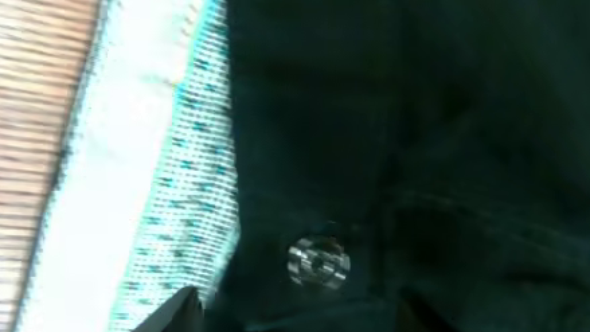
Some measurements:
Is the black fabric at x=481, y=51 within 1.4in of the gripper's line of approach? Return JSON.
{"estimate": false}
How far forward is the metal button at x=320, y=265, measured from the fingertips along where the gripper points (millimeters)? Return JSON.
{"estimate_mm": 27}
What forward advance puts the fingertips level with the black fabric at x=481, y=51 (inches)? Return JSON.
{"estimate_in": 2.2}
